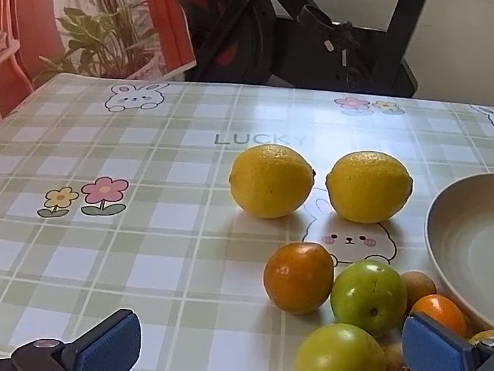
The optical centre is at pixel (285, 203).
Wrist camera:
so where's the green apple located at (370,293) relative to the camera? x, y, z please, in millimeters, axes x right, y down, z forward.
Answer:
(55, 48, 255)
